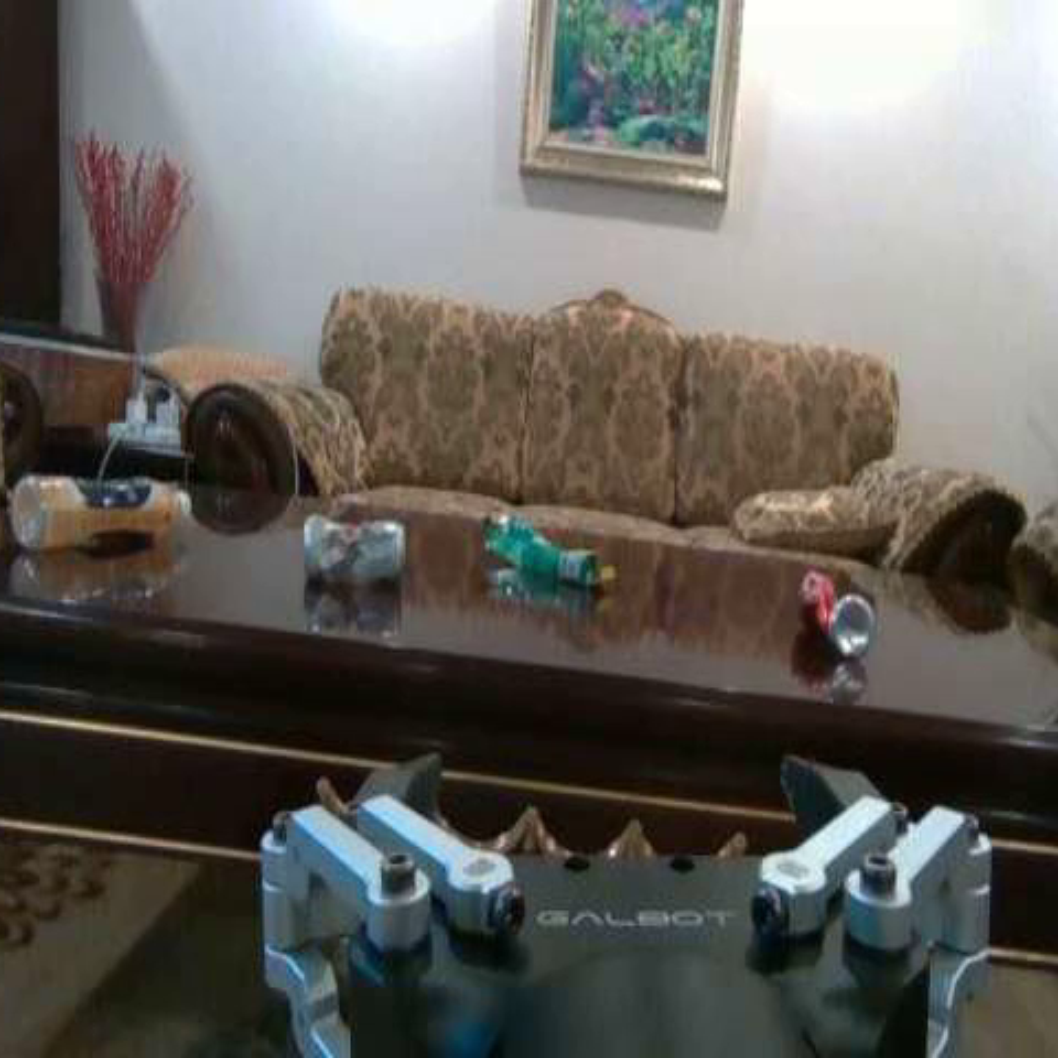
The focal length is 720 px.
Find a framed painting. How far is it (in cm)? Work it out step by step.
Pixel: (635, 78)
Opposite edges: (528, 85), (735, 99)
Size in the image = √((735 − 528)² + (99 − 85)²) = 207 px
Physical size ≈ 78.6 cm
Distance from the camera = focal length × physical size / size in the image = 720 × 78.6 / 207 = 273.4 cm
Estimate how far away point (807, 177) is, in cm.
273.8
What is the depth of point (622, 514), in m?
2.48
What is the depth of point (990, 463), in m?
2.79
